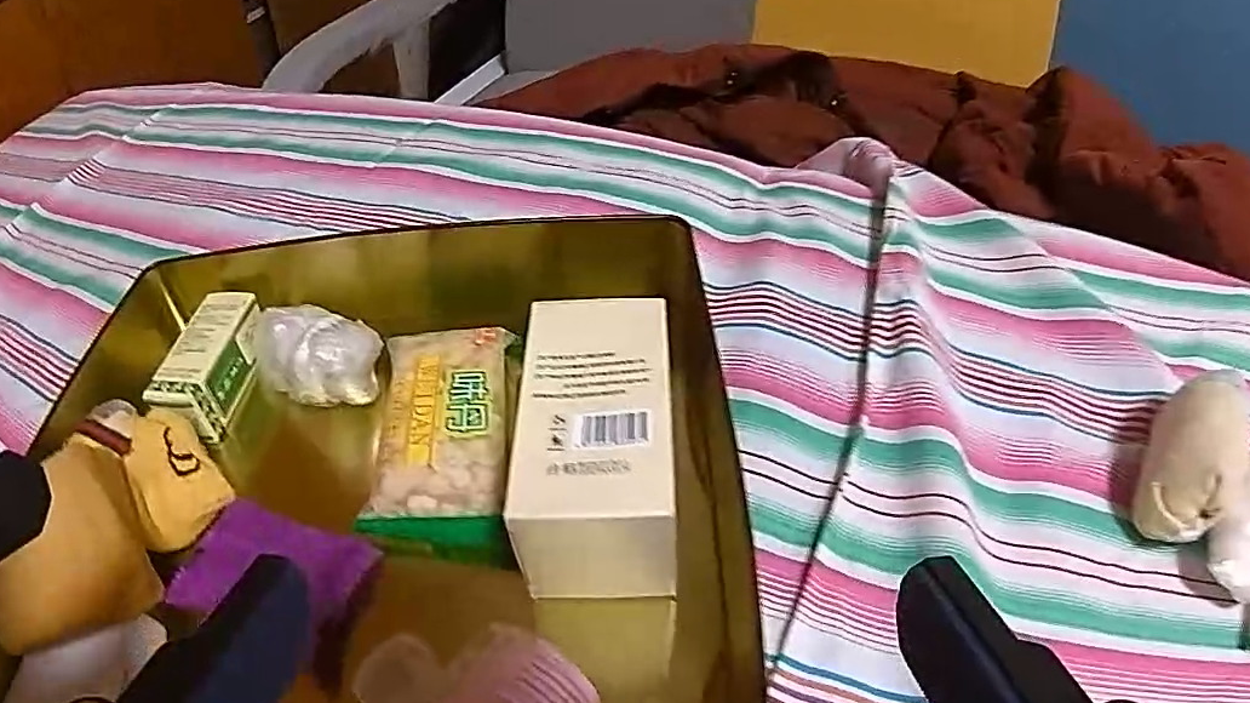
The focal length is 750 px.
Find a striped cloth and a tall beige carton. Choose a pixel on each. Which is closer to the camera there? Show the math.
Striped cloth: pixel (945, 375), depth ≈ 30.5 cm
Tall beige carton: pixel (589, 501), depth ≈ 21.5 cm
Comparison: 21.5 < 30.5
Answer: tall beige carton
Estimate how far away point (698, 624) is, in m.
0.239
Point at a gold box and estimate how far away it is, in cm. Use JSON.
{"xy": [305, 462], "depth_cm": 30.0}
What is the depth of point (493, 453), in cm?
27.5
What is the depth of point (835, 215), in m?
0.404
